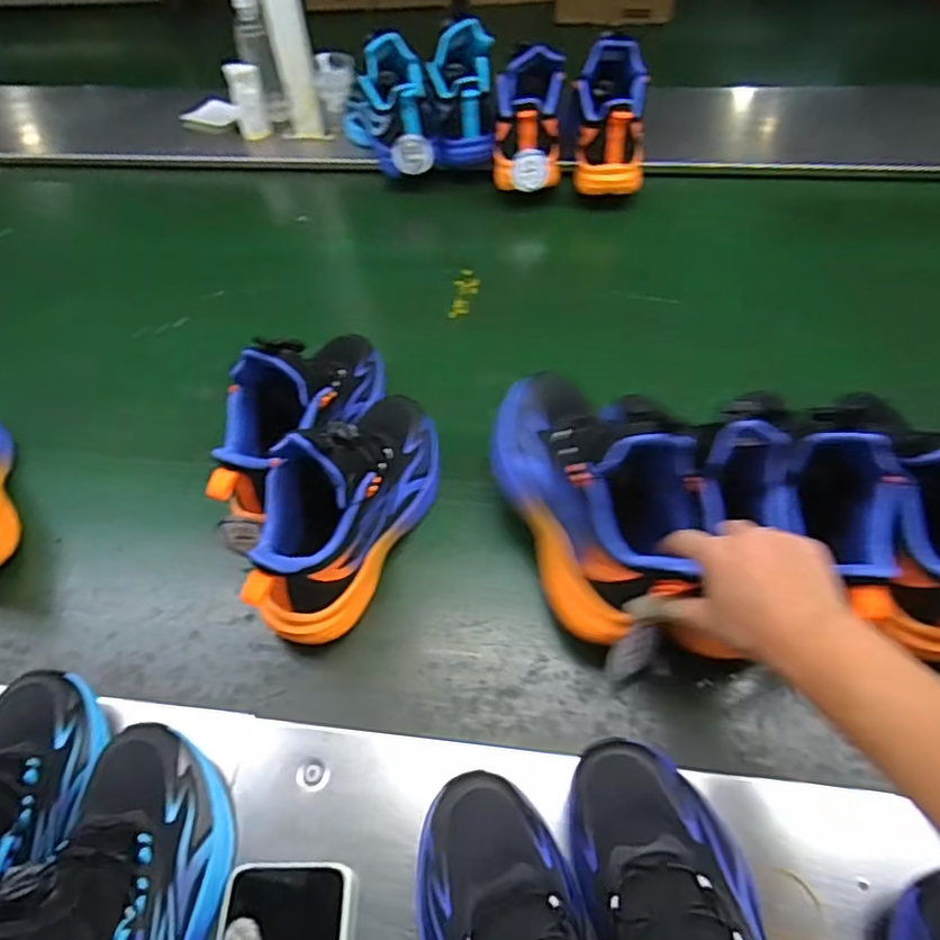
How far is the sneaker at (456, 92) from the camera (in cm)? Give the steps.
Edges: (462, 17), (461, 169)
Real size across the view ≈ 20.2 cm
Size in pixels = √((462 − 461)² + (169 − 17)²) = 152 px
Focal length ≈ 670 px
Distance from the camera = focal length × real size ÷ size in pixels = 670 × 20.2 ÷ 152 = 89.0 cm
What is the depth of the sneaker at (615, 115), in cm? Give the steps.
Edges: (612, 32), (608, 197)
Real size across the view ≈ 20.7 cm
Size in pixels = √((612 − 608)² + (197 − 32)²) = 165 px
Distance from the camera = focal length × real size ÷ size in pixels = 670 × 20.7 ÷ 165 = 84.1 cm
